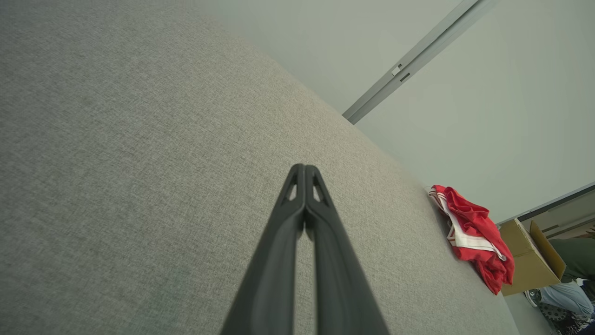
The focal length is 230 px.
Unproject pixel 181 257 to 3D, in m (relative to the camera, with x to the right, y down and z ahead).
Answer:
(-0.077, 0.064, 0.151)

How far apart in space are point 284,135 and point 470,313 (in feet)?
1.264

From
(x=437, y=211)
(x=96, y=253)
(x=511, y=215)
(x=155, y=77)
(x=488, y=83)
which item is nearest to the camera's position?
(x=96, y=253)

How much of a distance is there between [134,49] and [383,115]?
28.98 inches

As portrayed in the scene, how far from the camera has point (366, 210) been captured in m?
0.303

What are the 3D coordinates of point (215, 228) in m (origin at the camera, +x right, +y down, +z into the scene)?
(-0.062, 0.051, 0.172)

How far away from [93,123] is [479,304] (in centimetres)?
56.3

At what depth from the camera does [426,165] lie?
877mm

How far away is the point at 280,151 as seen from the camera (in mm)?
261

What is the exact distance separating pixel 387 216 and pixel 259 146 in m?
0.212

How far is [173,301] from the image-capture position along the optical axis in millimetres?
137

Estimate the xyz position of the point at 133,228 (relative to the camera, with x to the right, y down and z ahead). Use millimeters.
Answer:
(-104, 42, 142)

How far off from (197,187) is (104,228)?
63mm

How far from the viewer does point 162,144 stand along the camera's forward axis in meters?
0.179

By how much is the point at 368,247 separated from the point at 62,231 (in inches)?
10.49

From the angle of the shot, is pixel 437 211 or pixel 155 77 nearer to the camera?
pixel 155 77

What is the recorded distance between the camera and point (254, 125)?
0.849 ft

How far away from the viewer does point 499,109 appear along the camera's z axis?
0.708 metres

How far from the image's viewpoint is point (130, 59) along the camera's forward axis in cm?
20.4

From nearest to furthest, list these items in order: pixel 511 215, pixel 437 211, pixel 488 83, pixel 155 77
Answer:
pixel 155 77
pixel 437 211
pixel 488 83
pixel 511 215

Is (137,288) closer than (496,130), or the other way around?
(137,288)

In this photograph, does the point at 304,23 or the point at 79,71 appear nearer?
the point at 79,71

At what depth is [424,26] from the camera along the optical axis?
59.6 cm
